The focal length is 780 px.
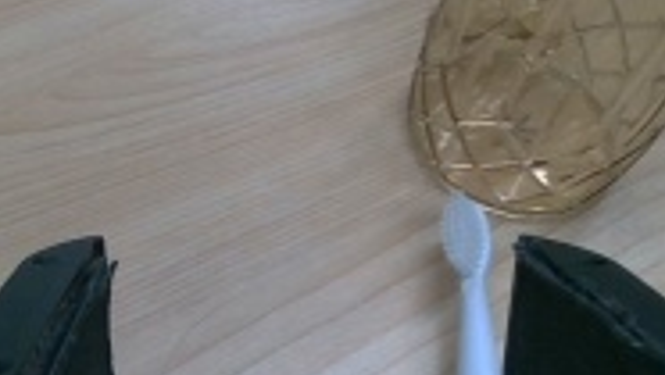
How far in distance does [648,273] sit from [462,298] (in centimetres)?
6.1

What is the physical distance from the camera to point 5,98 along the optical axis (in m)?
0.245

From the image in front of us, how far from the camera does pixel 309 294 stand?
0.222m

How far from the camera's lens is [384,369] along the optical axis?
21.3 centimetres

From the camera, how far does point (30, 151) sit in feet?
0.771

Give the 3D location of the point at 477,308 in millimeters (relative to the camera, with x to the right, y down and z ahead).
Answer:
(39, 34, 218)

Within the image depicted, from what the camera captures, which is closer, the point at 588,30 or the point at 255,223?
the point at 588,30

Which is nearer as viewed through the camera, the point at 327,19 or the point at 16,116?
the point at 16,116

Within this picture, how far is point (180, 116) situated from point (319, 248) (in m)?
0.065

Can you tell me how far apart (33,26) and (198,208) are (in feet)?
0.308

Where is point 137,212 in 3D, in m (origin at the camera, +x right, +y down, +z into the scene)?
(-0.059, 0.008, 0.229)

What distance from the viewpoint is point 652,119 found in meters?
0.210

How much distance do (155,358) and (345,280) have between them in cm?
5.9

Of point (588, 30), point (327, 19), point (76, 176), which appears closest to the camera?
point (588, 30)

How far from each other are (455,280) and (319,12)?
112mm

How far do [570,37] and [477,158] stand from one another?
0.185 feet

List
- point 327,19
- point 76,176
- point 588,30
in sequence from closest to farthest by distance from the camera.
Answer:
point 588,30, point 76,176, point 327,19

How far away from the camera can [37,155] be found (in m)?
0.235

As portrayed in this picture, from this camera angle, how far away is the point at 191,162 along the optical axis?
0.242 m

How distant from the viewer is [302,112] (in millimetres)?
259

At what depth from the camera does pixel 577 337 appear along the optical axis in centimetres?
8.9

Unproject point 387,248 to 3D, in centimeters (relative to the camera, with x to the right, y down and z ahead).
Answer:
(1.6, 1.8, 23.5)
